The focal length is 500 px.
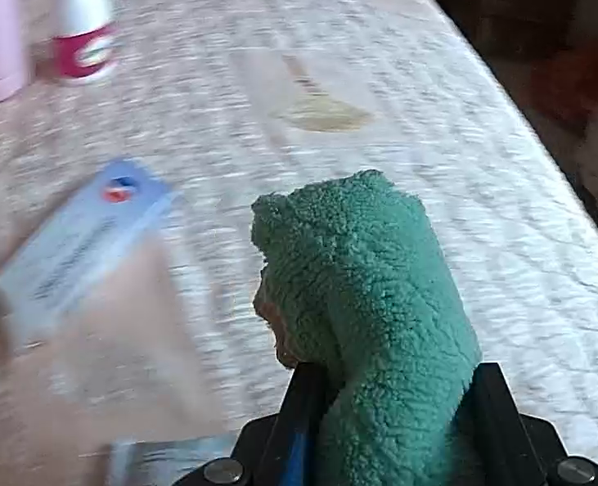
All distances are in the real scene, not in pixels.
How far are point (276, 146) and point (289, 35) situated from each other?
0.515 feet

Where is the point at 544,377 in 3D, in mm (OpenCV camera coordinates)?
(134, 76, 247)

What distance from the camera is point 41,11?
43.3 centimetres

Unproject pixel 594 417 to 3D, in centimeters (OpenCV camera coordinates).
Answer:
(16.0, 9.9, 23.2)

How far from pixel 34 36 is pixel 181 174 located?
253 mm

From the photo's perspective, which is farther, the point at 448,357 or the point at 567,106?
the point at 567,106

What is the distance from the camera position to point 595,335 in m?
0.27

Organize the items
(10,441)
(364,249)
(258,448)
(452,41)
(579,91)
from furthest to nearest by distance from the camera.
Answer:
(579,91) → (452,41) → (10,441) → (364,249) → (258,448)

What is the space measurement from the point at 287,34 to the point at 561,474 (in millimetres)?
437

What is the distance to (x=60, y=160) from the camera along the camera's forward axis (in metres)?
0.31

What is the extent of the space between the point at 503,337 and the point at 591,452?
0.08 meters

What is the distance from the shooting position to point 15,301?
22.1cm

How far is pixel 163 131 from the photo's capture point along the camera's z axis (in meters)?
0.34

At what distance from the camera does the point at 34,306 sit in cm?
22.2

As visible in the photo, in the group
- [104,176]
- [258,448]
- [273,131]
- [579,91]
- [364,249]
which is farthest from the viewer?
[579,91]

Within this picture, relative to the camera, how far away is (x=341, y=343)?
110 mm

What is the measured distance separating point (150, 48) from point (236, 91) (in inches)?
3.93

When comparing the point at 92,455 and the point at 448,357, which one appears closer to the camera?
the point at 448,357

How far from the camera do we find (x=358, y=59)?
422 millimetres

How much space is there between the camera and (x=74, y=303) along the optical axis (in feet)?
0.78

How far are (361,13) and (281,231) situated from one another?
432 millimetres

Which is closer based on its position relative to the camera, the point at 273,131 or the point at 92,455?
the point at 92,455

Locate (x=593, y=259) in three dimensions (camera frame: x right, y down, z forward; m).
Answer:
(0.203, 0.012, 0.306)
